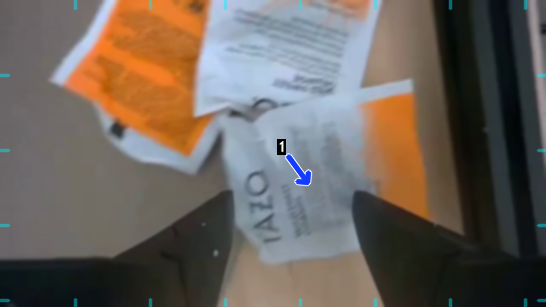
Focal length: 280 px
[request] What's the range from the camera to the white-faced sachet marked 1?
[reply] 114 mm.
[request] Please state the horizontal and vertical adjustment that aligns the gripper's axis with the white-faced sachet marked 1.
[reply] 5 mm to the right; 5 mm up.
